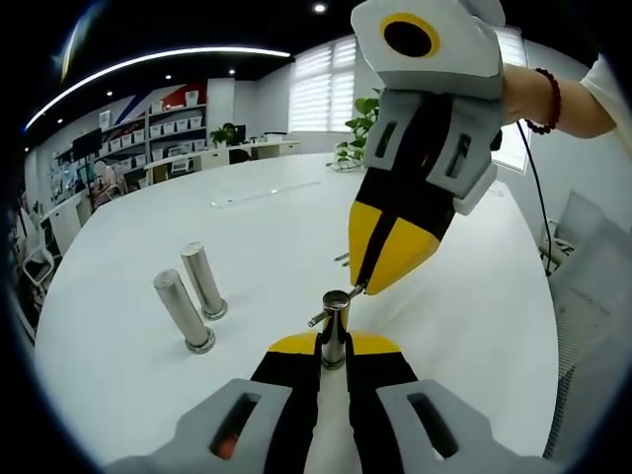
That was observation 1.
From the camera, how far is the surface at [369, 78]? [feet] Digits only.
7.4
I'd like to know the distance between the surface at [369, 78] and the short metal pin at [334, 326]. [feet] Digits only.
10.6
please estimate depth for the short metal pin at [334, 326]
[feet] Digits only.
0.3
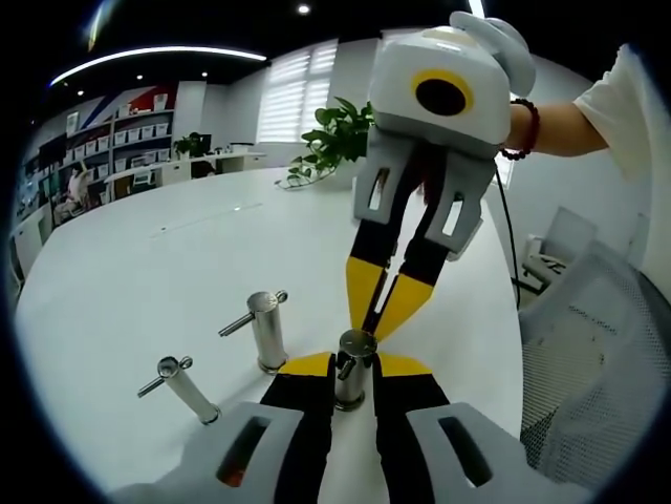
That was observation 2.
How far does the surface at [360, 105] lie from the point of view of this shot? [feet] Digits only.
7.6
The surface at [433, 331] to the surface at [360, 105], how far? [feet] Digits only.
9.5
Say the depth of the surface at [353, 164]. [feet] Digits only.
2.4
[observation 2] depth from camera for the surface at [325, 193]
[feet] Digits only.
2.2
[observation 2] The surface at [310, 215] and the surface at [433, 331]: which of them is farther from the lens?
surface at [310, 215]
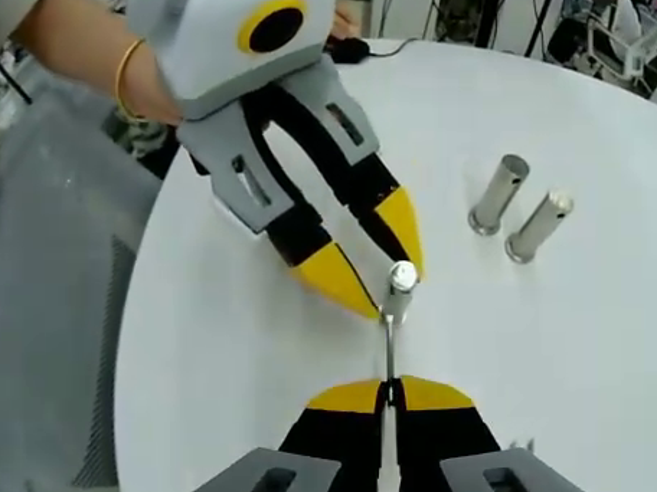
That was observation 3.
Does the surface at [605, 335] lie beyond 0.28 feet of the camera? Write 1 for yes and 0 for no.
1
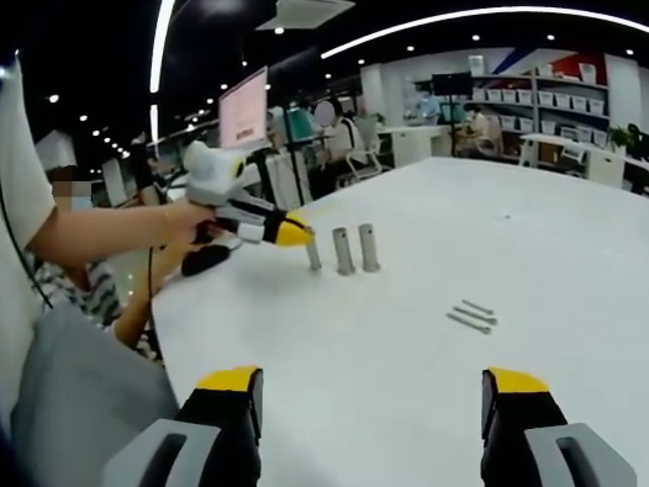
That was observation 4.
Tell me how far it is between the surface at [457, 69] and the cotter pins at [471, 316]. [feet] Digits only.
19.9
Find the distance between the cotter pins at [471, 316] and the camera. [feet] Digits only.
0.8
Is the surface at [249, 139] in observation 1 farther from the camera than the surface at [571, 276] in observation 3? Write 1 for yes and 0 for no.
1
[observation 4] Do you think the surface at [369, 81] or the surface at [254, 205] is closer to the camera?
surface at [254, 205]
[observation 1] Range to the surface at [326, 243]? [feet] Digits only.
0.9
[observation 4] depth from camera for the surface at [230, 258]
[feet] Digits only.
1.6
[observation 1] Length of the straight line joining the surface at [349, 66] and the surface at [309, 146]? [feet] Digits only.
5.5
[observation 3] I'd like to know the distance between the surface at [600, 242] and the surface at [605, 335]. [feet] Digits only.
0.3
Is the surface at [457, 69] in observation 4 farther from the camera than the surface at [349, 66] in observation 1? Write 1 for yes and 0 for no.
1
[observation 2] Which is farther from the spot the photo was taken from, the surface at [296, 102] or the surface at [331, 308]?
surface at [296, 102]
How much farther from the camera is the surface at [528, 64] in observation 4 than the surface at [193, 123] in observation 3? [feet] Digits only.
9.6
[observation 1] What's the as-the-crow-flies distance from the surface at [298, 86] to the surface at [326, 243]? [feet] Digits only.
14.6
